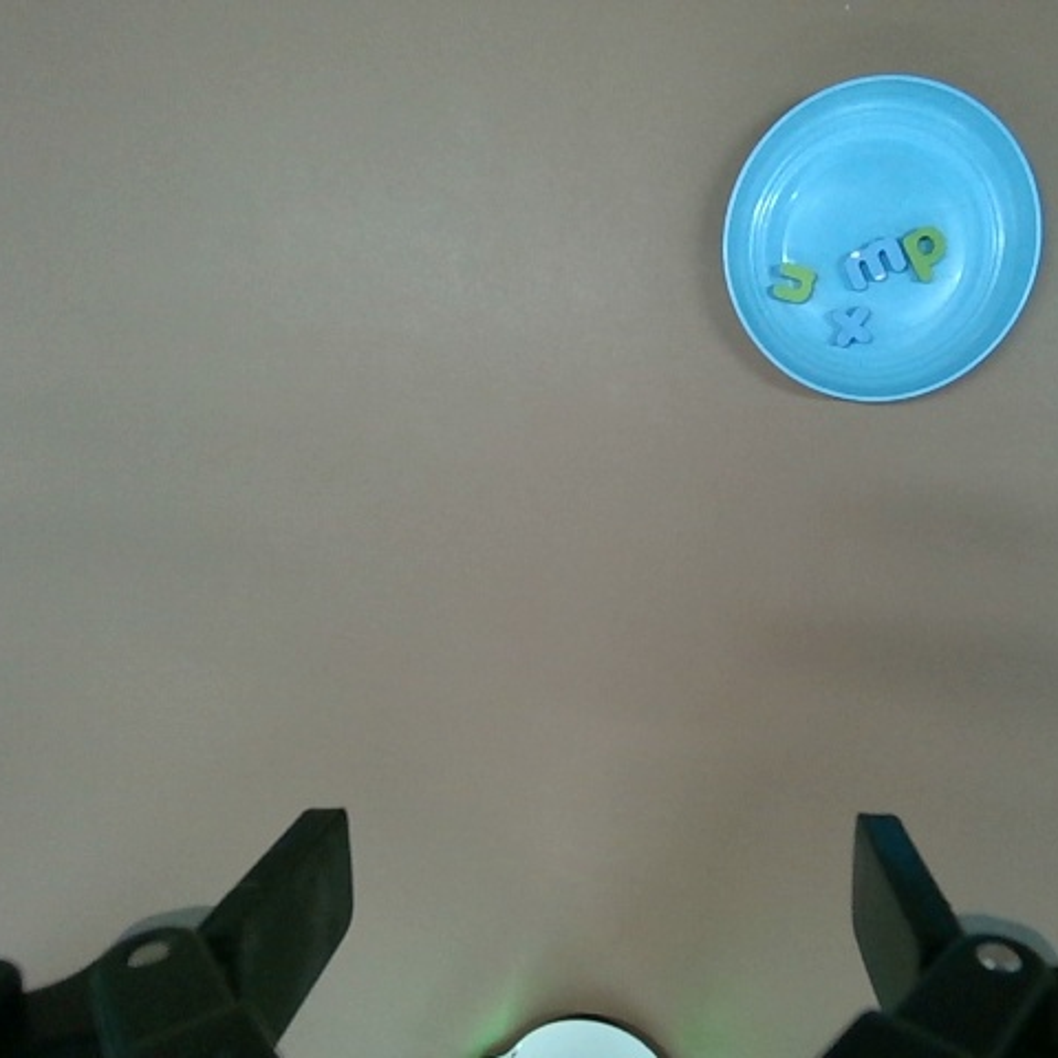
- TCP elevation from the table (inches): 18.0
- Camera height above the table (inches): 23.8
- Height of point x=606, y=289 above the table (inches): 0.0
